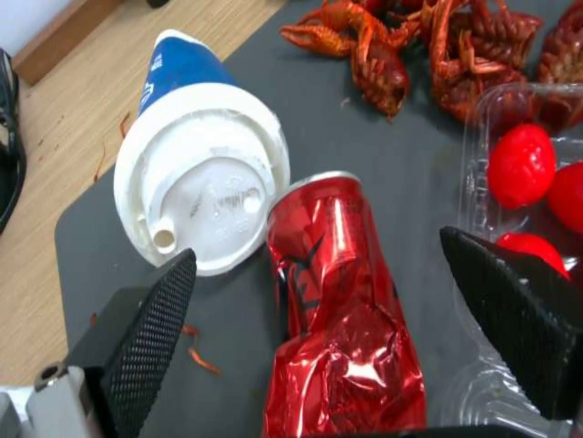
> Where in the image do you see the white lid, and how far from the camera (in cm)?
(200, 183), 14.4 centimeters
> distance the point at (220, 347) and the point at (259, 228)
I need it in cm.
6.3
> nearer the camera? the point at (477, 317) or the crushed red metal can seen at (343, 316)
point at (477, 317)
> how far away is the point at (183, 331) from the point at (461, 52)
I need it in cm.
22.2
